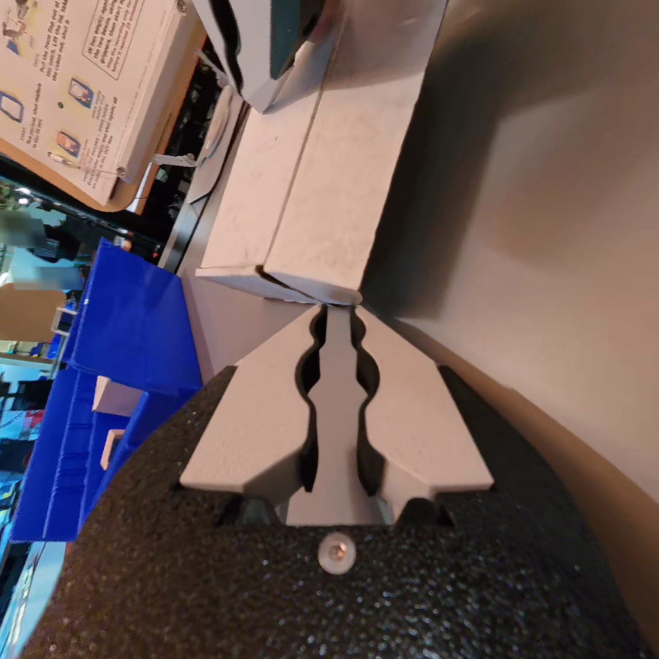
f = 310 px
### depth from camera for the surface at x=578, y=295
9.4 centimeters

### dist the surface at x=334, y=203 to the surface at x=364, y=106?
4.3 centimeters

### Camera distance of the surface at x=561, y=266?
10.0 centimeters

### Give me the range from the camera to the surface at x=364, y=106.
13.4 centimeters

### I need to know which is nearer the camera, the surface at x=122, y=397 or the surface at x=334, y=203.
the surface at x=334, y=203

